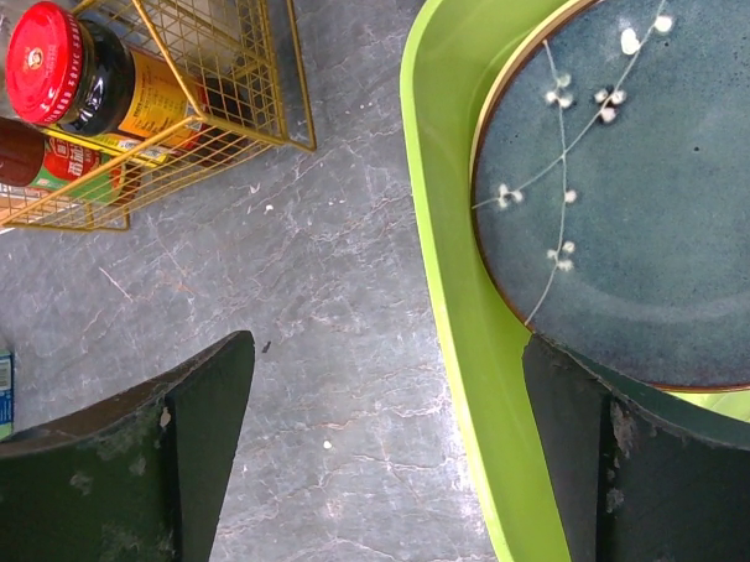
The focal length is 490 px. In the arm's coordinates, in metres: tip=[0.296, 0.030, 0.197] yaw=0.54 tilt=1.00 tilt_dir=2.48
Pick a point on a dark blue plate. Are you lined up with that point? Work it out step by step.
Dark blue plate: at (641, 112)
Going straight down, the gripper lands at: (509, 319)
Error right in the image ≈ 0.068 m
Error up in the image ≈ 0.112 m
Image right, in the arm's axes = (cos(yaw), sin(yaw)) = (cos(0.54), sin(0.54)) = (0.858, 0.514)
Image up, in the arm's axes = (-sin(yaw), cos(yaw)) = (-0.514, 0.858)
Move = error right × image right + error up × image up = 0.068 × (0.858, 0.514) + 0.112 × (-0.514, 0.858) = (0.001, 0.131) m
Target = tip + move = (0.296, 0.030) + (0.001, 0.131) = (0.297, 0.161) m
Distance to move = √(0.001² + 0.131²) = 0.131 m
Lined up (within 0.02 m)? 0.131 ≥ 0.02, so no
